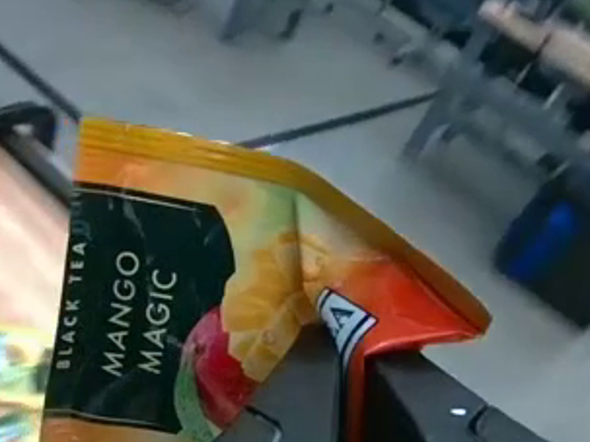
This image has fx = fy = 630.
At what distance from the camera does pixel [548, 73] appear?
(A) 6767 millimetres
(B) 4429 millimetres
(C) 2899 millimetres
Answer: (C)
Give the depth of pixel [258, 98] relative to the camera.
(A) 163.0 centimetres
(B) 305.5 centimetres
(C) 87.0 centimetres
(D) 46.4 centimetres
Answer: (B)
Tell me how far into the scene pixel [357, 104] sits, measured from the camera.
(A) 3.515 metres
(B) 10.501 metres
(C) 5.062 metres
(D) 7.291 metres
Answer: (A)
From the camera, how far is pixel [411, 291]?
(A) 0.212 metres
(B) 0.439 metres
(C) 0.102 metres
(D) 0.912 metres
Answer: (C)
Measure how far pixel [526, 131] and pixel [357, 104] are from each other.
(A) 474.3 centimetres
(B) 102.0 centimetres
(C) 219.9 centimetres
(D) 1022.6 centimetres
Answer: (B)
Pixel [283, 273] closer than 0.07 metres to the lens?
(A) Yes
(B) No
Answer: (B)
